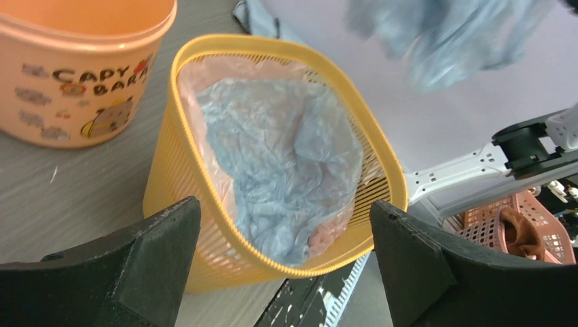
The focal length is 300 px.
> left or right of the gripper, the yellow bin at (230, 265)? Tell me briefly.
My answer: left.
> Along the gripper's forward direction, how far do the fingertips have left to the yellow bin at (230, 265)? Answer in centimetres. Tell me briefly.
2.0cm along the approach axis.
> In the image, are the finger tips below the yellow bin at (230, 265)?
No.
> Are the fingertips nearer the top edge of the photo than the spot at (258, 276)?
Yes.
